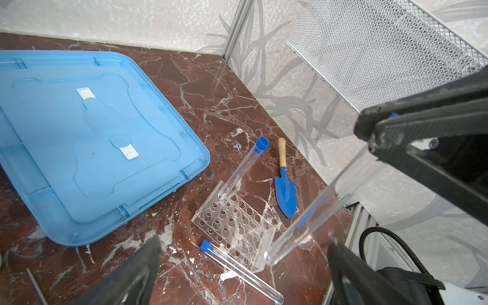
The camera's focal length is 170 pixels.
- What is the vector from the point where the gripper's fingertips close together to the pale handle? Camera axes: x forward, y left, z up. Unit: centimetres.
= (40.1, -11.4, 7.6)
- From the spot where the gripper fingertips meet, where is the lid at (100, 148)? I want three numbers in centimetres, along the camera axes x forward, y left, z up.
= (18.2, 22.9, 5.6)
